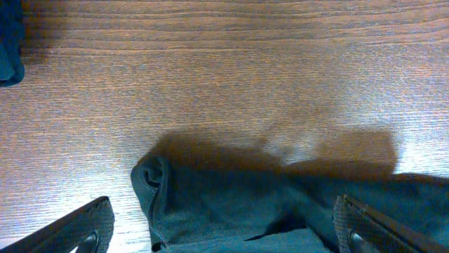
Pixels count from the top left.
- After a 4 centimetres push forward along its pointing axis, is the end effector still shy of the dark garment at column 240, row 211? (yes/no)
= Yes
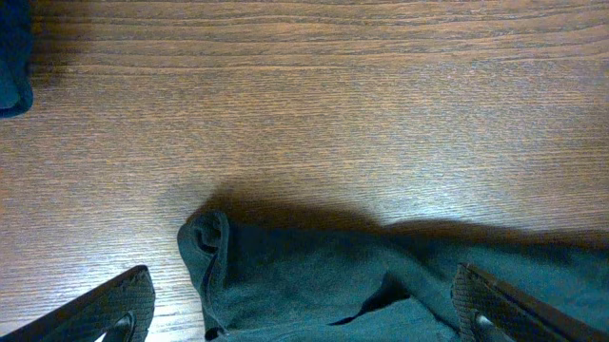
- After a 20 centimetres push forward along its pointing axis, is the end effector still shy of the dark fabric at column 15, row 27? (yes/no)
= No
